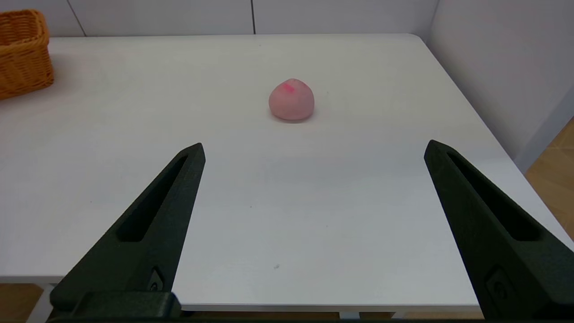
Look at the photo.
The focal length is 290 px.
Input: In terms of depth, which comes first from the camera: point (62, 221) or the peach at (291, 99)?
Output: Going with point (62, 221).
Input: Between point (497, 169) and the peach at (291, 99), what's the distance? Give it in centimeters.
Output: That's roughly 26.8 cm.
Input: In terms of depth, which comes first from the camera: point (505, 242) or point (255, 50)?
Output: I'd say point (505, 242).
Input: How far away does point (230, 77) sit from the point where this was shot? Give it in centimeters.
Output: I'd say 52.3 cm.
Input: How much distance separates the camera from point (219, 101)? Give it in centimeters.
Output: It's about 46.9 cm away.
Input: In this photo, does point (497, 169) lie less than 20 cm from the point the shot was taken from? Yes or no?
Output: no
